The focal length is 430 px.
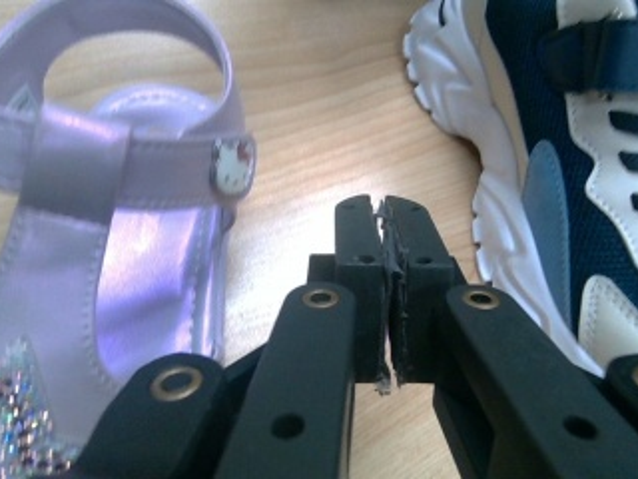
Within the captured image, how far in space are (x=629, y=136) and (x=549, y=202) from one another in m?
0.031

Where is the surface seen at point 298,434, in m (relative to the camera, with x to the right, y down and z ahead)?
(-0.002, 0.024, 0.053)

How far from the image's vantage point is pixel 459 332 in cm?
6.8

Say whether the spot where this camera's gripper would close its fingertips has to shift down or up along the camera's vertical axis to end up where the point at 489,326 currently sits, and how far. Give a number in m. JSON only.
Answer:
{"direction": "down", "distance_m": 0.018}

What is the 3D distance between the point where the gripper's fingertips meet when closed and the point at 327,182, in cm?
7.6

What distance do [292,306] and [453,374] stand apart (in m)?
0.031

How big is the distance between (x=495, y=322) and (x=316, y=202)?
0.374 ft

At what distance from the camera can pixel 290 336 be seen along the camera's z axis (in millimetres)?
66

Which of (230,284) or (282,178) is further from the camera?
(282,178)

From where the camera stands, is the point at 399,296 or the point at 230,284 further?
the point at 230,284

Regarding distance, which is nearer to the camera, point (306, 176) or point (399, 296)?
point (399, 296)

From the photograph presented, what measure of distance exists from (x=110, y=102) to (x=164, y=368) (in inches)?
5.60

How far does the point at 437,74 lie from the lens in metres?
0.203

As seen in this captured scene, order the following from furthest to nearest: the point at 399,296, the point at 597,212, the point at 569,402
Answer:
the point at 597,212 > the point at 399,296 > the point at 569,402

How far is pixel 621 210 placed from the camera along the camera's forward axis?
0.133 meters

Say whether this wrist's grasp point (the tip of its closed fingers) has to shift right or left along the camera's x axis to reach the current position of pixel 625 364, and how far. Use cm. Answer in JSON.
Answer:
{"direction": "right", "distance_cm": 3.1}

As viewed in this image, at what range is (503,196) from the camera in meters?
0.170

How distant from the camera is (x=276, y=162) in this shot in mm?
179

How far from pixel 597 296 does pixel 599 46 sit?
3.07 inches

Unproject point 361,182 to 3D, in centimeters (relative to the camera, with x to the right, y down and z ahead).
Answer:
(1.9, -2.4, 18.5)

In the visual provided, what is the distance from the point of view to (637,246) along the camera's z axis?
131mm

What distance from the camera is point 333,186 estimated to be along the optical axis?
0.180 m

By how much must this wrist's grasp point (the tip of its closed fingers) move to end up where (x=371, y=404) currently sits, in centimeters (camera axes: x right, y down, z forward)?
(0.5, 5.9, 3.5)

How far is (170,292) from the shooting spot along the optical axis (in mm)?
138

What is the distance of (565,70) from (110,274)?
16.1cm

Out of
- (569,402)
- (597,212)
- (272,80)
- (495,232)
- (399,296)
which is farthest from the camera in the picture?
(272,80)

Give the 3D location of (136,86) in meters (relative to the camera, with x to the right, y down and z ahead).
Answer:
(-0.074, -0.062, 0.181)
